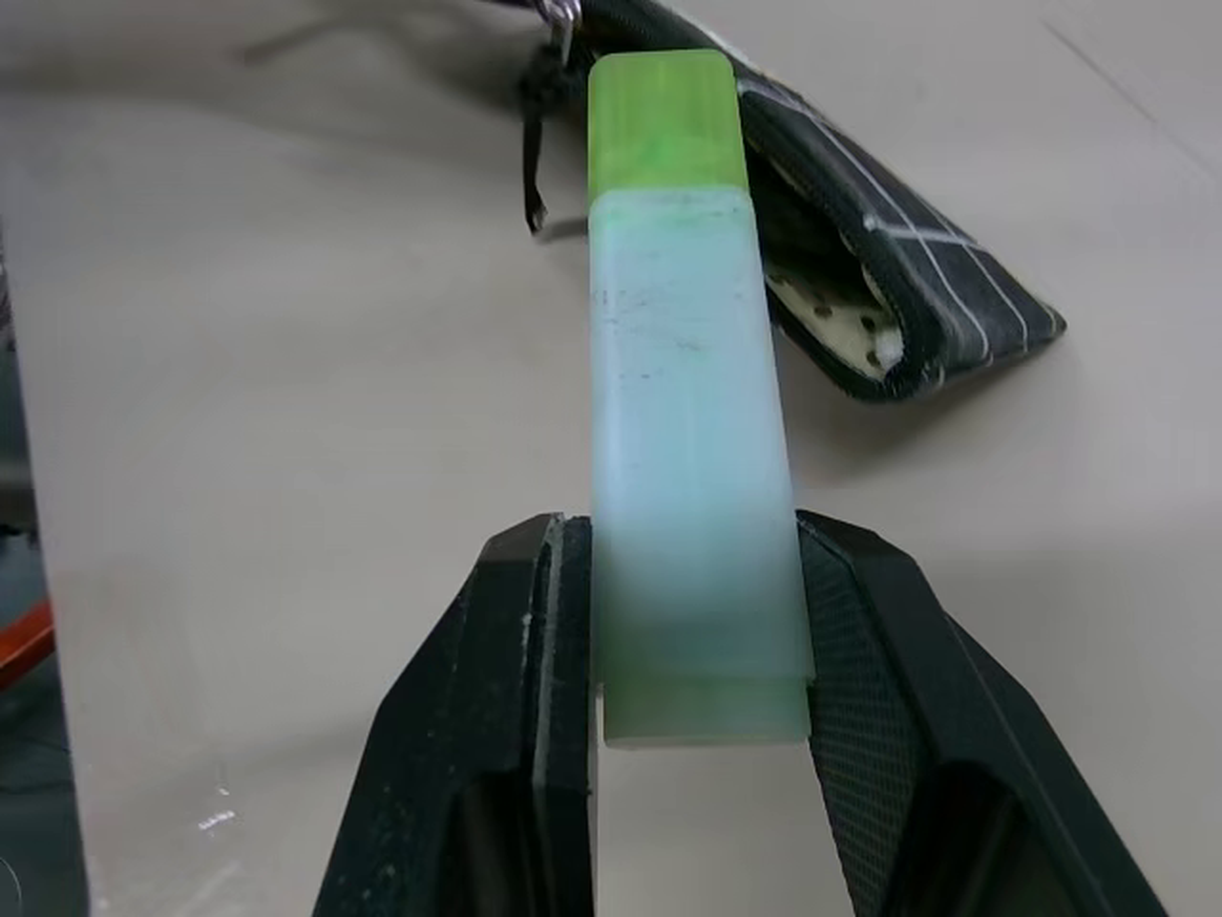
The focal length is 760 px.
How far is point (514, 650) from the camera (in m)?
0.066
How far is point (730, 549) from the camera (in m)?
0.084
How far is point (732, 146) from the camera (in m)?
0.112
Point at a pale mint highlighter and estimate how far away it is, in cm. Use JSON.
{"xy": [701, 631], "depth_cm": 8.1}
